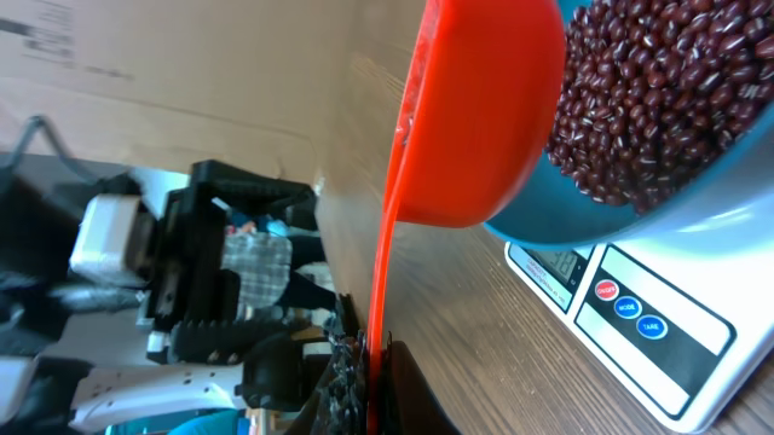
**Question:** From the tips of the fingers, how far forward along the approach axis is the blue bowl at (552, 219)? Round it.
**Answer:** 0.09 m

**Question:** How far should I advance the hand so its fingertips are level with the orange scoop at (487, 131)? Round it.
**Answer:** 0.02 m

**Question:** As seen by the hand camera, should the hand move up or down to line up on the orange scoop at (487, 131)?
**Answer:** up

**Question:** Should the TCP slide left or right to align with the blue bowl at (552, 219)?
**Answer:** right

